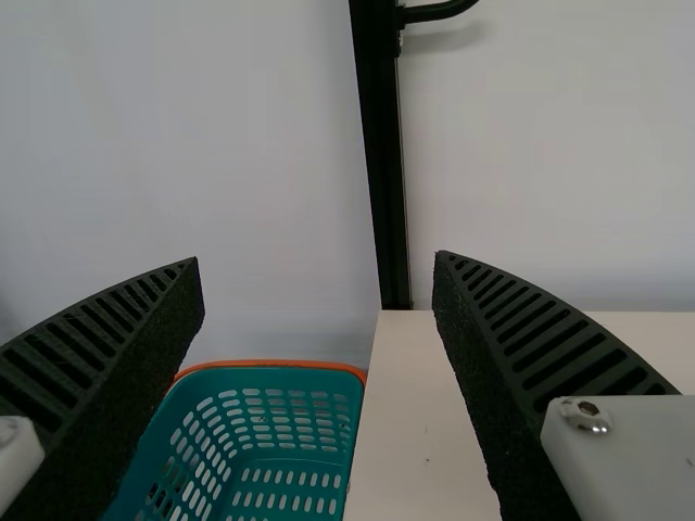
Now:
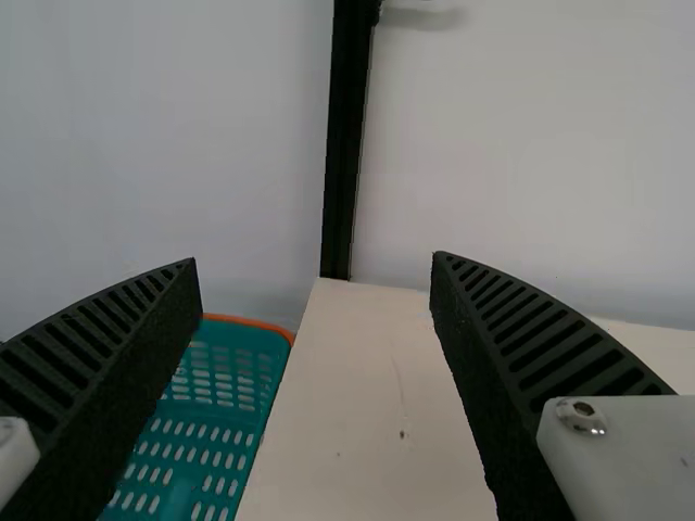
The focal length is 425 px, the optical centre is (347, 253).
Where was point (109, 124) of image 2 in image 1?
[166, 195]
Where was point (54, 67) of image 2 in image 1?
[114, 154]
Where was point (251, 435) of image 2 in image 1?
[338, 477]
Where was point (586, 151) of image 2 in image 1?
[646, 136]
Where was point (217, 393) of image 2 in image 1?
[299, 437]
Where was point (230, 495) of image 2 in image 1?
out of view
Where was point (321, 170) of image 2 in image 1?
[368, 204]
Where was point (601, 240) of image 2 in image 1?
[681, 227]
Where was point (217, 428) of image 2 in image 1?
[304, 472]
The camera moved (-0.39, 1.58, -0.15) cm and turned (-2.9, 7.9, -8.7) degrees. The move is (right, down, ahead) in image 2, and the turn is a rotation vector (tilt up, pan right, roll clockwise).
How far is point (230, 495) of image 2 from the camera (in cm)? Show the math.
In image 1: out of view, so can't triangulate
Depth ≈ 59.3 cm
